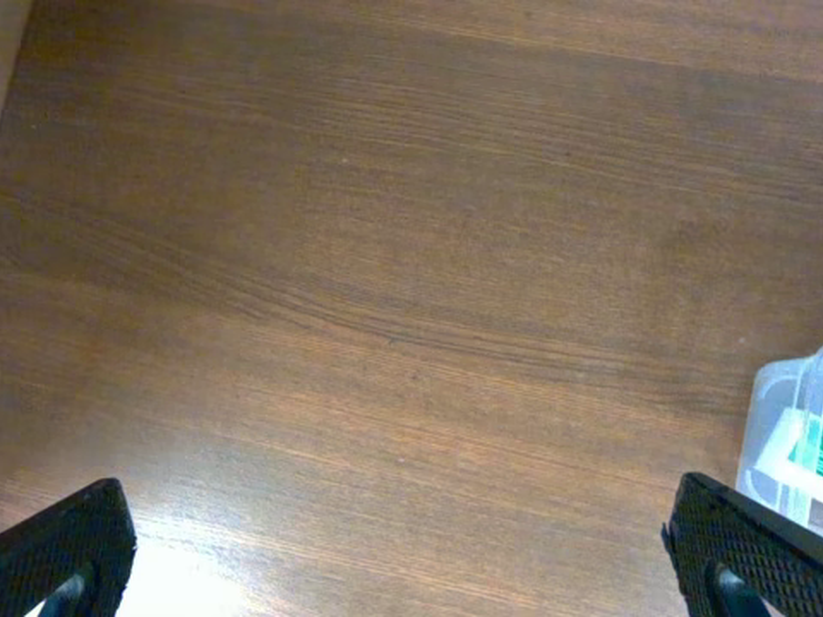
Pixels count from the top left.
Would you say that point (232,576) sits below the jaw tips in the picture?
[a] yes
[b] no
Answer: [a] yes
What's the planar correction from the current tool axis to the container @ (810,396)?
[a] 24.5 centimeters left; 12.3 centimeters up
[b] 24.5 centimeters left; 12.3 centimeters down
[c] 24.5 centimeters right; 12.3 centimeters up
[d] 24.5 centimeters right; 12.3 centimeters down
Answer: [d] 24.5 centimeters right; 12.3 centimeters down
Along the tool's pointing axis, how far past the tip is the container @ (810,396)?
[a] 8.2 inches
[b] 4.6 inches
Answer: [a] 8.2 inches
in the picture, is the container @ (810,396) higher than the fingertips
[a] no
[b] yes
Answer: [b] yes
